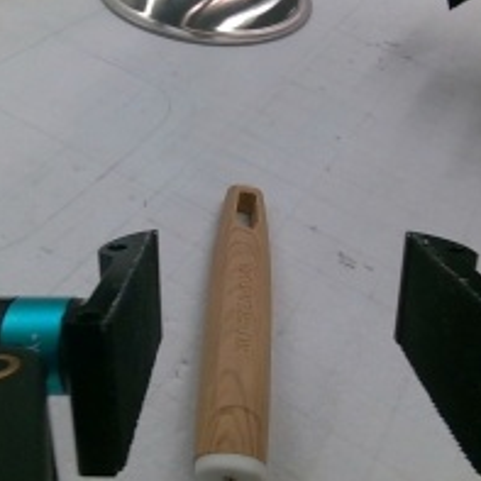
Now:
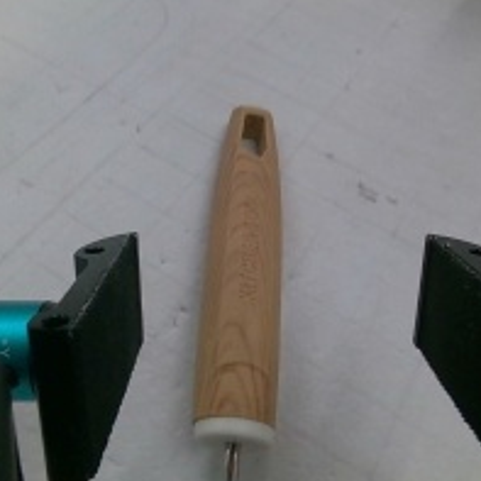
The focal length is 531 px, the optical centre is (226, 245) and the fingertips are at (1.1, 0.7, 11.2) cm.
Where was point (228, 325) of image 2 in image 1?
[225, 374]
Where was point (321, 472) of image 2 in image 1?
out of view
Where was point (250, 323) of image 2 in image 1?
[244, 372]
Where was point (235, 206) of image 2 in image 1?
[231, 271]
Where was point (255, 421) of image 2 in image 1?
[249, 457]
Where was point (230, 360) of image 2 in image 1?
[227, 403]
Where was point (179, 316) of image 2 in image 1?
[181, 368]
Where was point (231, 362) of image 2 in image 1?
[228, 405]
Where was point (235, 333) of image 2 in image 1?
[232, 380]
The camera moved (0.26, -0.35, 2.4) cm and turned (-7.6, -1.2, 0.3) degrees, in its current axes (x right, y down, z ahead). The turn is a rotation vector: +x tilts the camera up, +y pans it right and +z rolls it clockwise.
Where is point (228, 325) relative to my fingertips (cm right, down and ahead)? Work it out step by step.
In image 1: (225, 374)
Lens distortion: small
With the camera's turn undone = (225, 374) rotated by (7.6, 1.2, -0.3) degrees = (237, 301)
Disparity in y = 301 − 325 = -24 px
Pixels from centre = 301 − 245 = 56 px
Depth = (focal length × move down − pixels from centre × move ahead) / disparity = (531 × (-0.35) − 56 × 2.4) / (-24) = (-185.85 − 134.4) / (-24) = -320.25 / (-24) = 13.3 cm
Right of the camera = (x − centre x) × depth / focal length = (228 − 226) × 13.3 / 531 = 0.1 cm
Down from the camera = (y − centre y) × depth / focal length = (325 − 245) × 13.3 / 531 = 2.0 cm
From the fingertips = (right, down, depth) − fingertips = (0.1, 2.0, 13.3) − (1.1, 0.7, 11.2) = (-1.0, 1.3, 2.1) cm
Between the fingers? no
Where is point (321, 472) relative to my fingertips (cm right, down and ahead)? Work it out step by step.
In image 1: out of view, so can't triangulate
Estimated depth ≈ 13.6 cm
Right of the camera = (x − centre x) × depth / focal length = (321 − 226) × 13.6 / 531 = 2.4 cm
Down from the camera = (y − centre y) × depth / focal length = (472 − 245) × 13.6 / 531 = 5.8 cm
From the fingertips = (right, down, depth) − fingertips = (2.4, 5.8, 13.6) − (1.1, 0.7, 11.2) = (1.3, 5.1, 2.4) cm
Between the fingers? no
